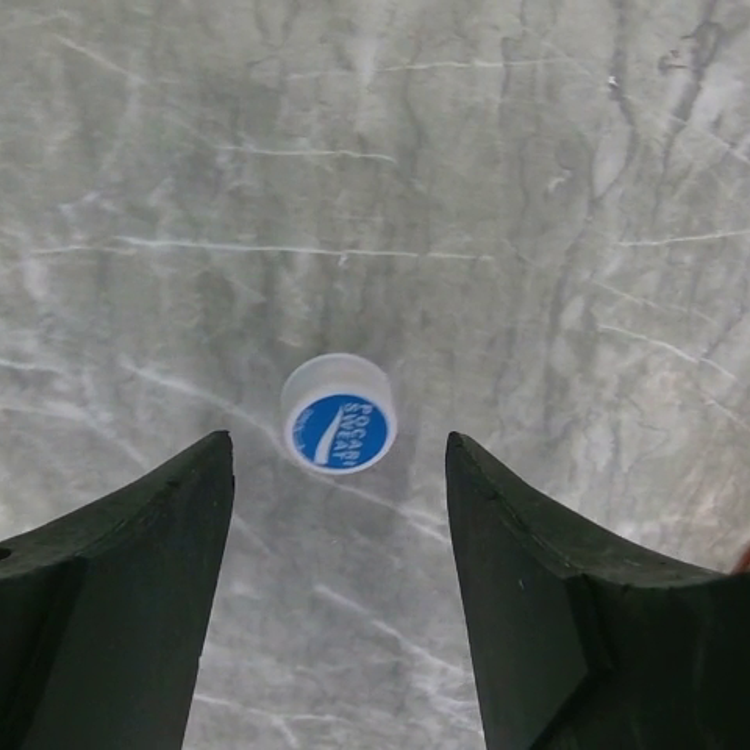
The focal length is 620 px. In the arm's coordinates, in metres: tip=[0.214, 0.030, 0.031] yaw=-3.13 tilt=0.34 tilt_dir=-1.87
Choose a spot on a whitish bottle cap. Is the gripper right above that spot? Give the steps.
Whitish bottle cap: pixel (338, 413)
Going straight down, the gripper lands at: (334, 425)
Error right in the picture ≈ 0.001 m
Error up in the picture ≈ 0.004 m
Picture right, in the arm's axes = (cos(yaw), sin(yaw)) = (cos(-3.13), sin(-3.13)) = (-1.000, -0.012)
Picture up, in the arm's axes = (-sin(yaw), cos(yaw)) = (0.012, -1.000)
Move = error right × picture right + error up × picture up = 0.001 × (-1.000, -0.012) + 0.004 × (0.012, -1.000) = (-0.001, -0.004) m
Target = tip + move = (0.214, 0.030) + (-0.001, -0.004) = (0.213, 0.026) m
Distance to move = √((-0.001)² + (-0.004)²) = 0.004 m
Lined up (within 0.02 m)? 0.004 < 0.02, so yes
